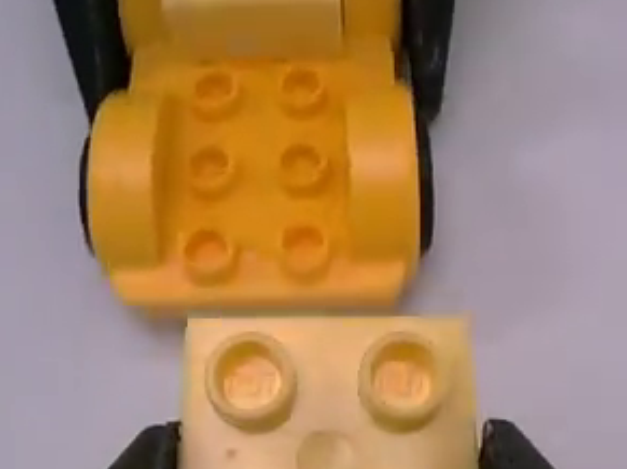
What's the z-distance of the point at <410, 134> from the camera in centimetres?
14.0 cm.

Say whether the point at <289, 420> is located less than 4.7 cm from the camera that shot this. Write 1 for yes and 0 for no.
0

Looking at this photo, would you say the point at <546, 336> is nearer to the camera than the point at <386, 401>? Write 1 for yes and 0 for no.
0

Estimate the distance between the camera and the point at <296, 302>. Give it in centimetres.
14.5 cm.

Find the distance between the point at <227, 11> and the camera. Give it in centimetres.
14.8 cm.

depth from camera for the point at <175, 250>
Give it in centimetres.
14.4 cm.

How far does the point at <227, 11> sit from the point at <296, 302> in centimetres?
5.3 cm.

